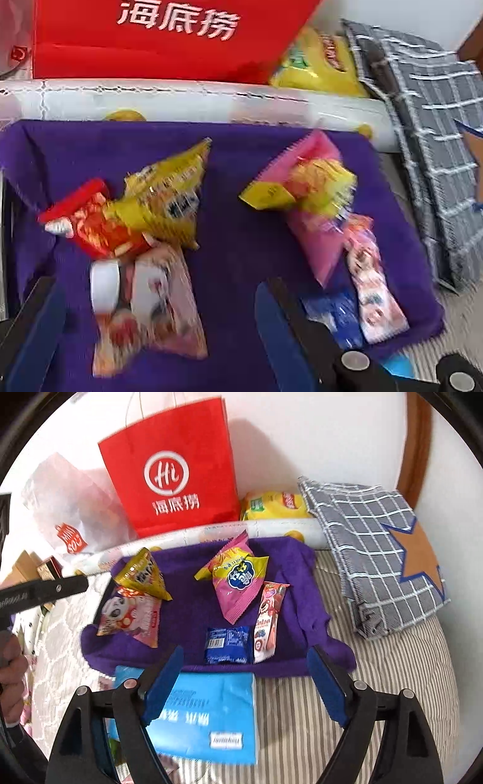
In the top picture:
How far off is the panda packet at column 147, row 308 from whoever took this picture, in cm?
About 18.1 cm from the camera.

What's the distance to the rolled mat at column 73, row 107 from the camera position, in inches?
9.8 in from the camera.

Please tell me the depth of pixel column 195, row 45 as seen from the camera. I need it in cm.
Roughly 30.7 cm.

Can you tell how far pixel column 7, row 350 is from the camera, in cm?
Approximately 7.1 cm.

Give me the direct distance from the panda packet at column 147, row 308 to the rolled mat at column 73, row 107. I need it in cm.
Straight line: 15.5 cm.

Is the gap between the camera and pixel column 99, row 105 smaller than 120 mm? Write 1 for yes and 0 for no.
0

